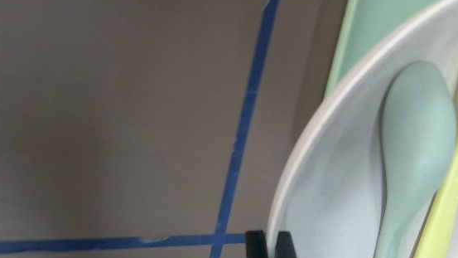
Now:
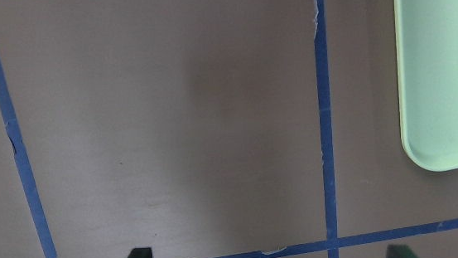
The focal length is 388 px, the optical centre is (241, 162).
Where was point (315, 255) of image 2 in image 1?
[196, 249]
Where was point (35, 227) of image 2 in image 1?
out of view
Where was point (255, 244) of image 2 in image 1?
[134, 228]
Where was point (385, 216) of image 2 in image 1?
hidden
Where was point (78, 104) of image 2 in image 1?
out of view
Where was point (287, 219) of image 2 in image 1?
[178, 205]
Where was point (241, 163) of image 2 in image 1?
[142, 129]
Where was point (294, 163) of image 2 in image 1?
[203, 143]
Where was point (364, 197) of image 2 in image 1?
[263, 196]
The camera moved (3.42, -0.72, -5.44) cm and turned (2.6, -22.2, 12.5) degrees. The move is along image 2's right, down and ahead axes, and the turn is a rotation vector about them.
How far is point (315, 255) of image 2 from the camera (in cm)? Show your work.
In image 1: (196, 249)
Lens distortion: small
Corrected for the turn = (196, 249) rotated by (-2.6, 22.2, -12.5) degrees = (372, 263)
Parallax in x = 372 - 315 = 57 px
Pixels from centre = 372 - 241 = 131 px
Depth = (focal length × move right - pixels from centre × move ahead) / parallax = (388 × 3.42 - 131 × (-5.44)) / 57 = (1326.96 - (-712.64)) / 57 = 2039.6 / 57 = 35.8 cm
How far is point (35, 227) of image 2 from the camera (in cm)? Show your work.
In image 1: out of view, so can't triangulate
Depth by eye ≈ 31.7 cm
